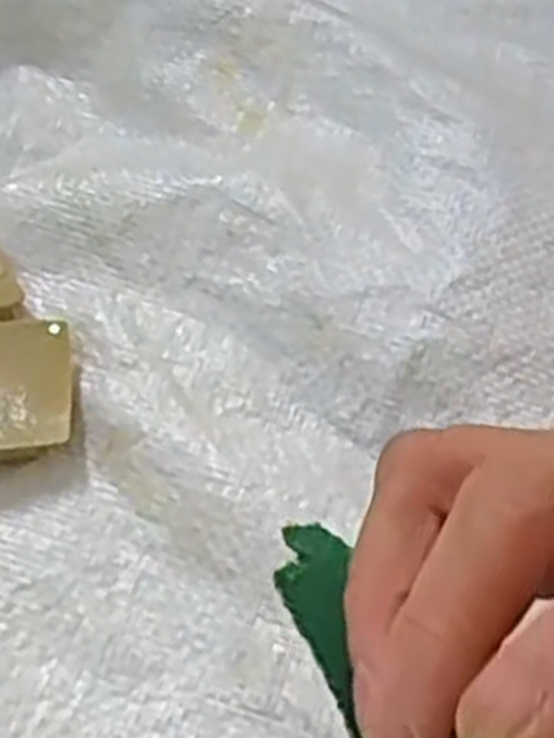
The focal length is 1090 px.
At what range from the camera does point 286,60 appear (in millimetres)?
384

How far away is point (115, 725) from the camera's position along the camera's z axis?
0.948ft

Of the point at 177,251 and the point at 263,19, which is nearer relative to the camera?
the point at 177,251

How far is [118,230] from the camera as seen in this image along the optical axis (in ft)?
1.165

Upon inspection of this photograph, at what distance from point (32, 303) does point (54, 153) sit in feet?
0.236

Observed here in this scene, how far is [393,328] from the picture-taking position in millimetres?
321

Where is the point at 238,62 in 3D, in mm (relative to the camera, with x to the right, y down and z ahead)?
(-14, -112, 388)

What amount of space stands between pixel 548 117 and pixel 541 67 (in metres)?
0.029

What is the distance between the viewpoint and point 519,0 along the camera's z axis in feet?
1.331

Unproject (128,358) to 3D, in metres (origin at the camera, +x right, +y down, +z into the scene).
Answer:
(-0.046, -0.004, 0.338)

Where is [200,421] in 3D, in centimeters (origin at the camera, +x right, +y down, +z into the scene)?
(-2.2, 1.5, 32.4)

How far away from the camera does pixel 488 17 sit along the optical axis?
0.405m

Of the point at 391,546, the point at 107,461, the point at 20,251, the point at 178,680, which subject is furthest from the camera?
the point at 20,251

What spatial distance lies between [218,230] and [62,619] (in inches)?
4.97

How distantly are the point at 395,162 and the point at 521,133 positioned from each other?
4.4 centimetres

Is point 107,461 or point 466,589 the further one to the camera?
point 107,461

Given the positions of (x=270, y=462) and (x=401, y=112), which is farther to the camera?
(x=401, y=112)

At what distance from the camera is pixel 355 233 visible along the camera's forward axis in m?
0.343

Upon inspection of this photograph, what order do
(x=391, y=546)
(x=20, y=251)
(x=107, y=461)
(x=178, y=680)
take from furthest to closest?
1. (x=20, y=251)
2. (x=107, y=461)
3. (x=178, y=680)
4. (x=391, y=546)

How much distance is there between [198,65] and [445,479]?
0.239m

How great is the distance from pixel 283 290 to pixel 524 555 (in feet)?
0.586

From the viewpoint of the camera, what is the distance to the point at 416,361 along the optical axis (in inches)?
12.47

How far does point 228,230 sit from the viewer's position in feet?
1.142
